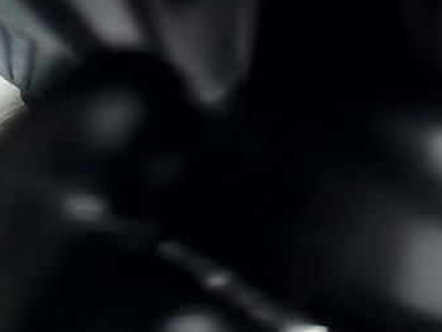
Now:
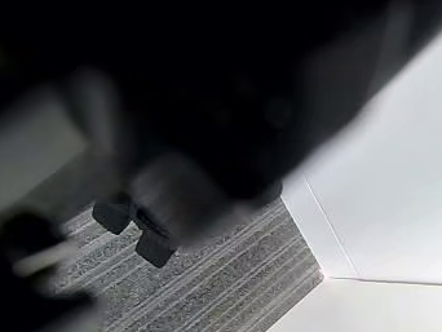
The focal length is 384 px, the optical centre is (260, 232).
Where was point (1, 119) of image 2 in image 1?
moved
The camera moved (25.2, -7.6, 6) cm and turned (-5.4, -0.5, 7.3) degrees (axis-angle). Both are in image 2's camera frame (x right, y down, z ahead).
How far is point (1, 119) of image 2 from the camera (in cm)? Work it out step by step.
Match in image 1: it moved, so can't triangulate
Estimated depth ≈ 5.1 cm
